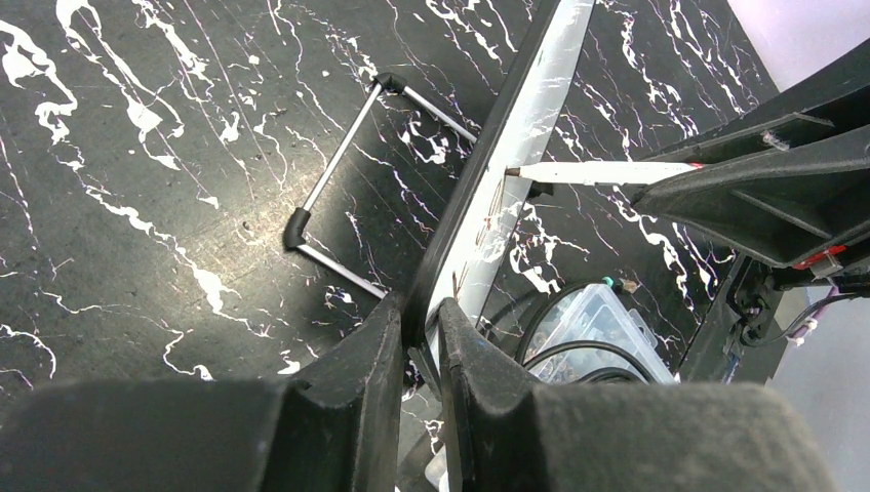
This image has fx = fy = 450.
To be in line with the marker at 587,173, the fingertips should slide 0.068 m to the right.
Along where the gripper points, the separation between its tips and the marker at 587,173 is 0.058 m.
